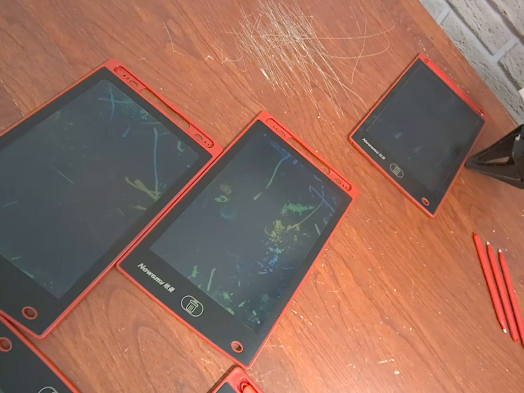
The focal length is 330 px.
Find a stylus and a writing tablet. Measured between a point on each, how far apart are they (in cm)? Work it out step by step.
Stylus: at (247, 390), depth ≈ 28.6 cm
Writing tablet: at (27, 219), depth ≈ 27.4 cm
Gap in the image plane ≈ 22.7 cm
Depth gap = 28.6 - 27.4 = 1.2 cm
Distance = √(gap in the image plane² + depth gap²) = √(22.7² + 1.2²) = 22.7 cm
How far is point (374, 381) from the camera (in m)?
0.326
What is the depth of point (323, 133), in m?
0.403
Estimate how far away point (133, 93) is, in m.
0.339
